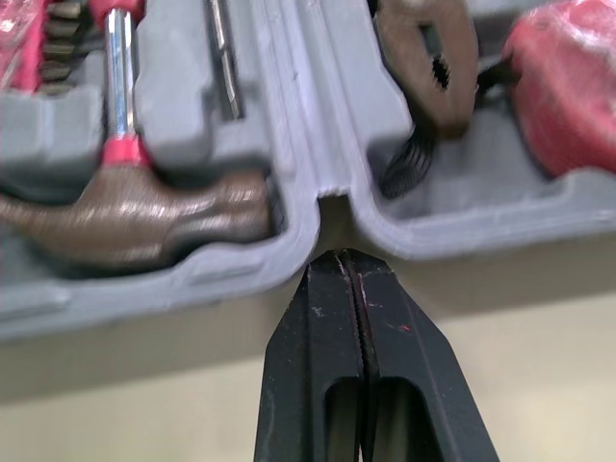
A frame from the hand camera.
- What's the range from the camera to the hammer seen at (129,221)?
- 8.9 cm
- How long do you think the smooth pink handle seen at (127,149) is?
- 1.1 cm
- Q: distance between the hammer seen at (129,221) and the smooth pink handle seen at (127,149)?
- 2.1 cm
